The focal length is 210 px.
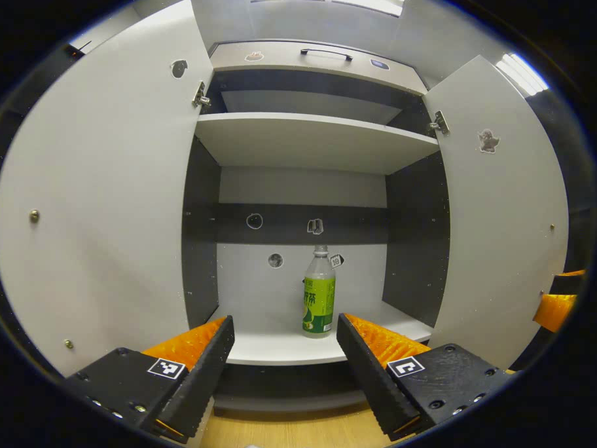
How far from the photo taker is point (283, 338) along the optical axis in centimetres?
37.3

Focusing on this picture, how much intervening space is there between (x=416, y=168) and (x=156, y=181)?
536 millimetres

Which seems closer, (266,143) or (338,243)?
(266,143)

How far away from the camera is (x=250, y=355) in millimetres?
294

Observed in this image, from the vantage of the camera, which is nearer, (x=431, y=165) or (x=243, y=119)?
(x=243, y=119)

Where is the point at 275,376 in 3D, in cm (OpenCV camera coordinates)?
(-5.4, 46.1, 41.6)

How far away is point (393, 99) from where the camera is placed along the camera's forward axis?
15.52 inches

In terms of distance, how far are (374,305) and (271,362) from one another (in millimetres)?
386

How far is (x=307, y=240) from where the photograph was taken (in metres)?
0.559

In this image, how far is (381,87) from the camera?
0.352m

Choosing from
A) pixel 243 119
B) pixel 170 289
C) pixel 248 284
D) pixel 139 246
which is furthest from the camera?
pixel 248 284

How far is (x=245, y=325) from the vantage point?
1.369 feet

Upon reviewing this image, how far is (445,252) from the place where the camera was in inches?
13.48

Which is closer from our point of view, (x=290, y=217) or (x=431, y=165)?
(x=431, y=165)

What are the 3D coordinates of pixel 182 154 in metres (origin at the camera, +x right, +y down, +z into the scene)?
(-0.164, -0.114, 0.252)

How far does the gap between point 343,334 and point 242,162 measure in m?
0.496

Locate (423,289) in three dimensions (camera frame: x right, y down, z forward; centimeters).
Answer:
(29.2, 17.0, 39.9)

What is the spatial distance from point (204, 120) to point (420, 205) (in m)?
0.495

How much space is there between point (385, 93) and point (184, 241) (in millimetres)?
557

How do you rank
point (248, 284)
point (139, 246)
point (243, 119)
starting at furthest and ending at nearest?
point (248, 284) > point (243, 119) > point (139, 246)

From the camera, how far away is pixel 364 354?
92mm

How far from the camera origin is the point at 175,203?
0.247m

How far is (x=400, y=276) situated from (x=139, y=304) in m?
0.572
